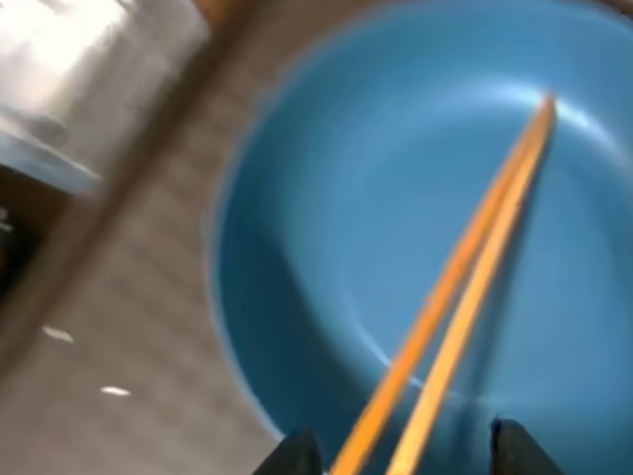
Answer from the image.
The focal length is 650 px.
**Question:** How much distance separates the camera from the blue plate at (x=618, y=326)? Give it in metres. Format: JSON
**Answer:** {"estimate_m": 0.250}

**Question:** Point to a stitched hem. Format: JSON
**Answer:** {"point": null}

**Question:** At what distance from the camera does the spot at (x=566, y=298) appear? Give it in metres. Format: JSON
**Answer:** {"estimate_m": 0.259}

